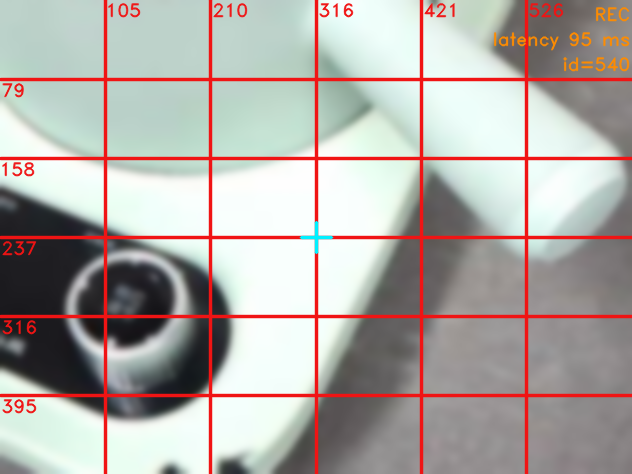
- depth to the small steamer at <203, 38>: 26cm
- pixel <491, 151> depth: 24cm
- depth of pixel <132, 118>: 29cm
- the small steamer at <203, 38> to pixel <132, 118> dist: 4cm
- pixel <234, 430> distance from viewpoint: 28cm
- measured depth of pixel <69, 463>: 27cm
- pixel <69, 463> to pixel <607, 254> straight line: 19cm
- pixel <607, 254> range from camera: 37cm
